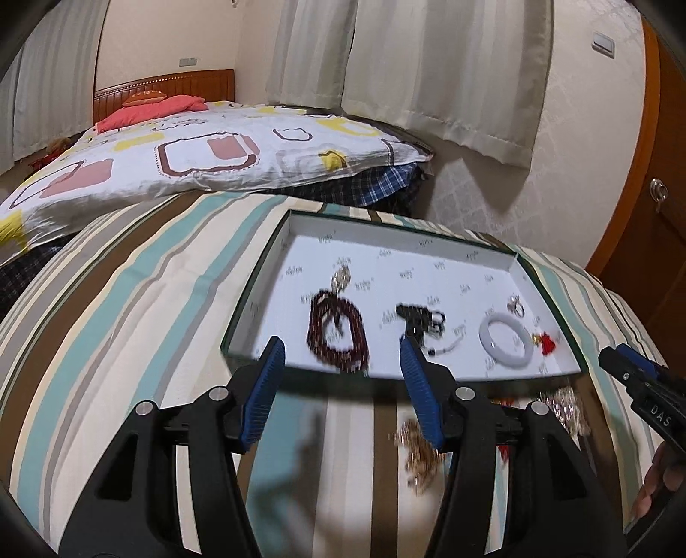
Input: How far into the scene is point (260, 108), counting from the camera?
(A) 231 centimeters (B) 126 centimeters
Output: (B)
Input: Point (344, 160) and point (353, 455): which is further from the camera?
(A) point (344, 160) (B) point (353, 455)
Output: (A)
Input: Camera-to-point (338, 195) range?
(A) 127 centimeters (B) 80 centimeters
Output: (B)
